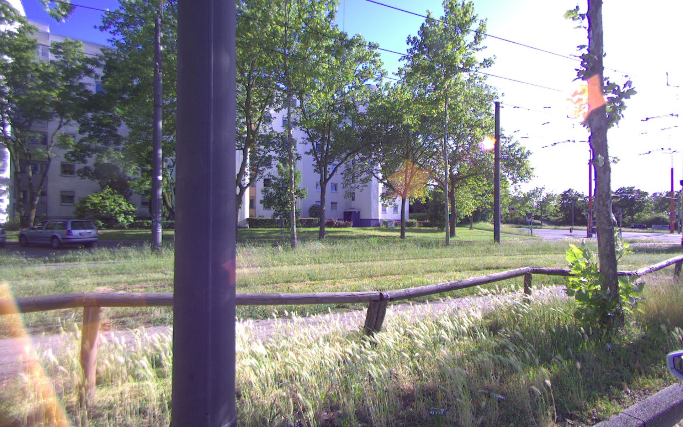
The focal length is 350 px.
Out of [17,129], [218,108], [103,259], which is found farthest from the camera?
[17,129]

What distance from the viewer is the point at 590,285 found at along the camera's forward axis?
436 centimetres

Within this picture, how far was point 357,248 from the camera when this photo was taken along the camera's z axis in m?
13.4

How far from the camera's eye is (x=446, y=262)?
1076cm

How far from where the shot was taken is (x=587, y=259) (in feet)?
14.6

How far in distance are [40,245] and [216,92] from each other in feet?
71.8

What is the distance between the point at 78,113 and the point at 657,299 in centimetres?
3264

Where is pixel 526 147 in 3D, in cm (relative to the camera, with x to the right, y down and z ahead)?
(1656, -595, 3180)

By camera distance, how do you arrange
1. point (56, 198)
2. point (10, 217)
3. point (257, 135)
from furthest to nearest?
point (56, 198)
point (10, 217)
point (257, 135)

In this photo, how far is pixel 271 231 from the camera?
31.7 meters

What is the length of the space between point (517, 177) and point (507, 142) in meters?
3.22

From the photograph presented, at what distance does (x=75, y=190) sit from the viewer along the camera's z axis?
35174mm

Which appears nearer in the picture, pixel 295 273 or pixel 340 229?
pixel 295 273

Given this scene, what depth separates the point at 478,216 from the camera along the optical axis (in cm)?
6742

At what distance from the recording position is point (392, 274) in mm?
8513

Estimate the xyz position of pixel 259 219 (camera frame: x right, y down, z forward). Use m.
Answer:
(-9.92, 0.36, 41.04)

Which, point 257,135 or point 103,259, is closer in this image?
point 103,259

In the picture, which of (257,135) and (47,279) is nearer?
(47,279)

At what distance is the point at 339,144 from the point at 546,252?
60.1 feet

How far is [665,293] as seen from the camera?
497 cm

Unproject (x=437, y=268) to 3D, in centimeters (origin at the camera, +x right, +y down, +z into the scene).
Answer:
(261, 141, 985)

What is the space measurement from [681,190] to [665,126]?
856cm

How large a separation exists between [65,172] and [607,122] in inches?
1715
